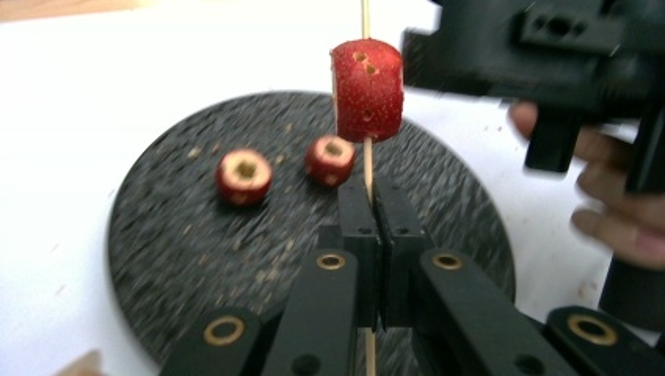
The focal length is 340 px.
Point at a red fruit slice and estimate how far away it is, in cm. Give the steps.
Location: (367, 90)
Opposite edges: (367, 39), (367, 137)
Apparent span = 137 - 39 = 98 px
Real span ~ 2.7 cm
Distance from the camera = focal length * real span / apparent span = 340 * 2.7 / 98 = 9.4 cm
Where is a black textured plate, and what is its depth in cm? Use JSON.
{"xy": [204, 254], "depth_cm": 16.2}
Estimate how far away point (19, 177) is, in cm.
18.5
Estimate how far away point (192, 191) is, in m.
0.182
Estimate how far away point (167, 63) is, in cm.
27.9
